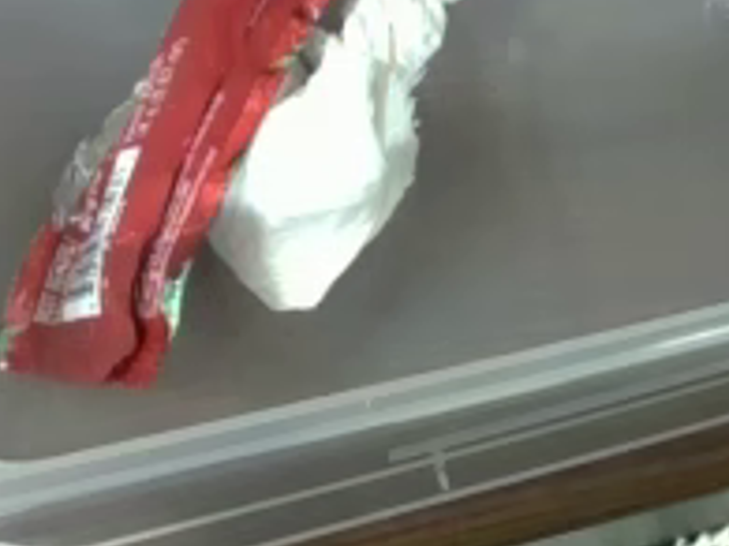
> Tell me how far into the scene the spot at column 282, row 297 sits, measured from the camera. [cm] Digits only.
23.1
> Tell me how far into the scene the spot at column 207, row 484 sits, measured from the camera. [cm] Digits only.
24.4
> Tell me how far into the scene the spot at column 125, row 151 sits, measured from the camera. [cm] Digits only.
22.4
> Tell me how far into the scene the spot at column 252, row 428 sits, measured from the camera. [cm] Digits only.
15.2
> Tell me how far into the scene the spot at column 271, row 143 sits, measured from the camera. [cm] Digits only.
22.1
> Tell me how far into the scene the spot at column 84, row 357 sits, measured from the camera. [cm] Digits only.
21.6
